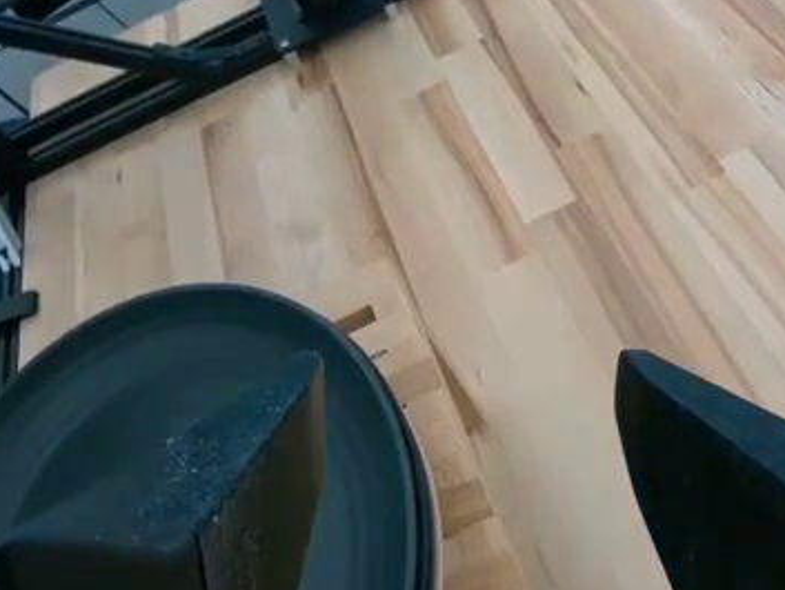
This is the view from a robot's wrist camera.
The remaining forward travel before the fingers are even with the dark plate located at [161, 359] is 15.0 centimeters.
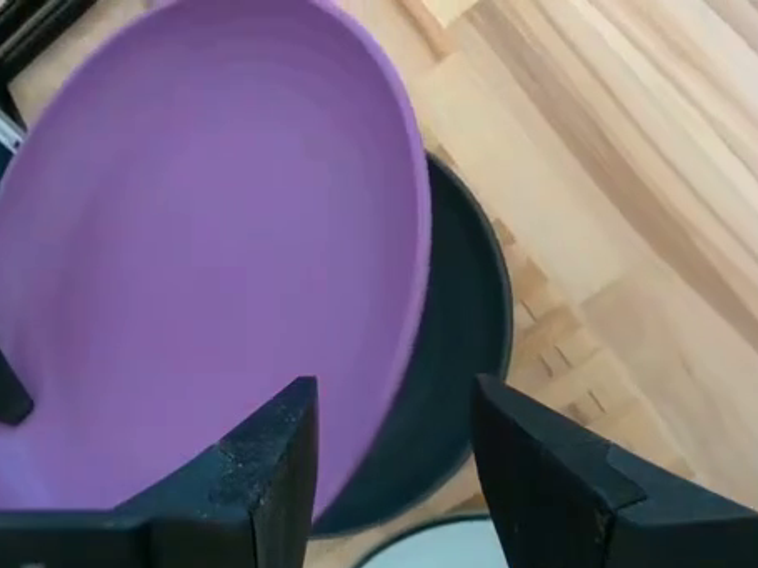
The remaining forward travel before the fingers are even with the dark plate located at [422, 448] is 10.4 centimeters.
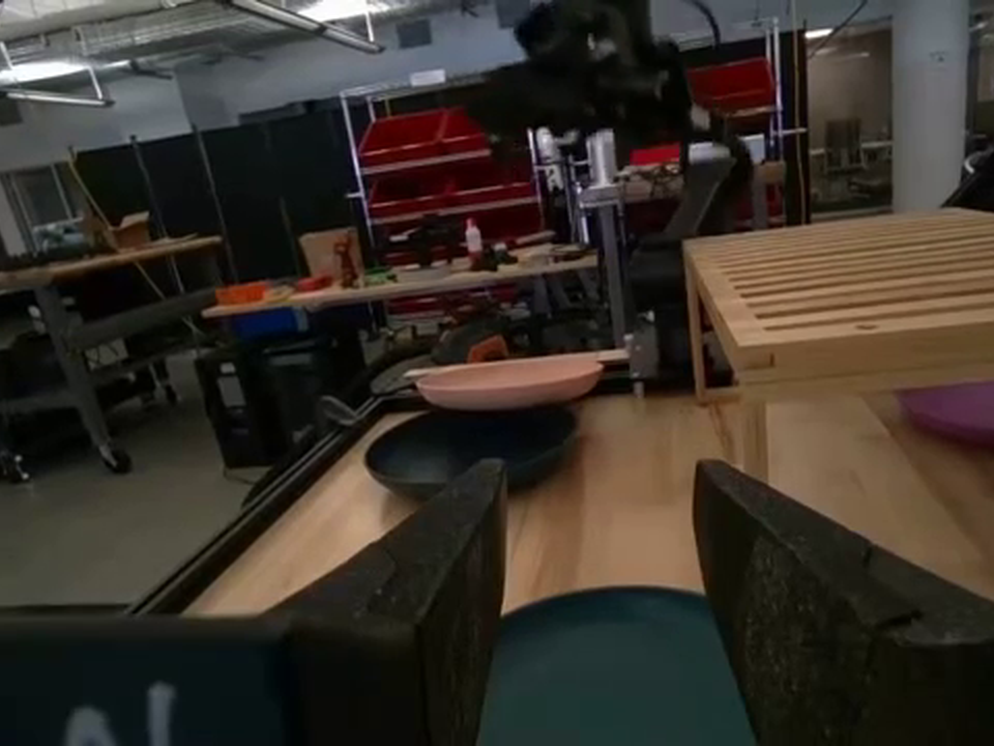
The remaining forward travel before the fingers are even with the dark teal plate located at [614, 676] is 16.9 centimeters.
